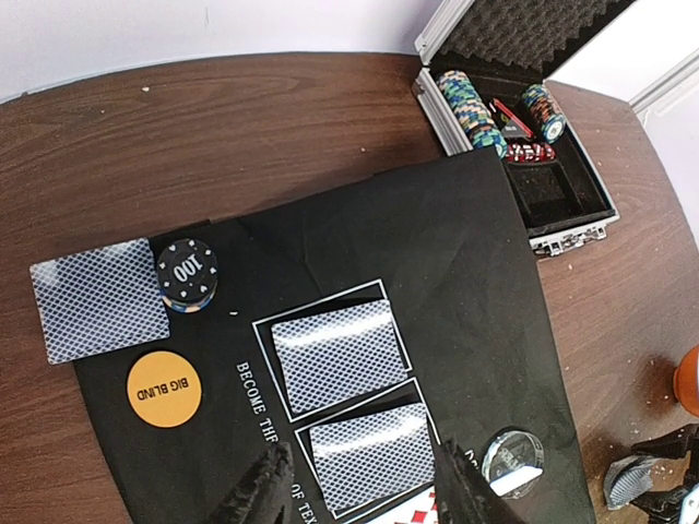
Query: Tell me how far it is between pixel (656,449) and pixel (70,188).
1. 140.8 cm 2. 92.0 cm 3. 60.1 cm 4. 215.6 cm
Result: 3
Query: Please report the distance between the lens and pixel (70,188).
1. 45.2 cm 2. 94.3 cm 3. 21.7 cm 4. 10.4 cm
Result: 3
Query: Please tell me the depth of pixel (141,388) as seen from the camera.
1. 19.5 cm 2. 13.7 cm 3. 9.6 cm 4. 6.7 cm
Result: 1
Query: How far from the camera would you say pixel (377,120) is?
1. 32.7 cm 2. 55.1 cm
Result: 1
